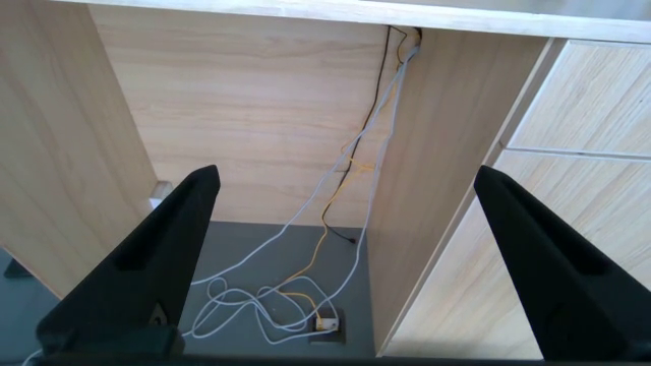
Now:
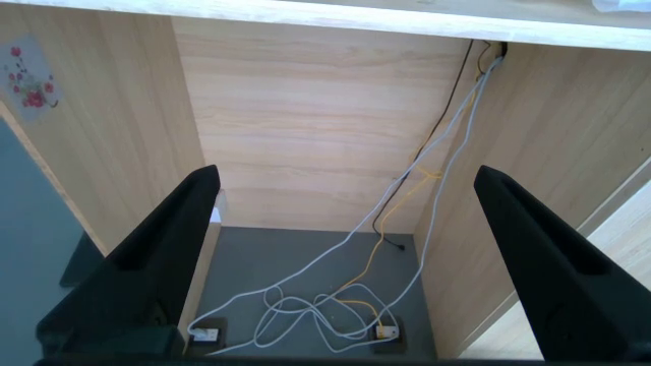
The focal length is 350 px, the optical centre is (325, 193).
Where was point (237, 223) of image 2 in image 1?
hidden
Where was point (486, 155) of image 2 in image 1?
[406, 145]
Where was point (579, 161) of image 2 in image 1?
[454, 146]
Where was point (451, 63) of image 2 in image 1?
[374, 53]
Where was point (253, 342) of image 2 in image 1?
[191, 333]
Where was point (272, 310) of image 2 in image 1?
[213, 302]
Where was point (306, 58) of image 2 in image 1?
[228, 49]
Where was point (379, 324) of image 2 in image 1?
[318, 316]
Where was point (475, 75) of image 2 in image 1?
[395, 66]
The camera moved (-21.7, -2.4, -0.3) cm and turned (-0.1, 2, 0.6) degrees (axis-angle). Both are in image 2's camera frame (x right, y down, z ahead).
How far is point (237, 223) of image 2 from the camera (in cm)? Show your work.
Same point in image 1: hidden, so can't triangulate
Estimated depth ≈ 125.2 cm
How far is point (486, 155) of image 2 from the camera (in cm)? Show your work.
Same point in image 1: (406, 145)
Lens distortion: small
Without the rotation = (406, 145) rotated by (0.1, -2, -0.6) degrees = (393, 144)
Disparity in x = 393 - 486 = -93 px
Pixels from centre = 393 - 325 = 68 px
Depth = (focal length × move right - pixels from centre × move ahead) / disparity = (350 × (-21.7) - 68 × (-0.3)) / (-93) = (-7595 - (-20.4)) / (-93) = -7574.6 / (-93) = 81.4 cm
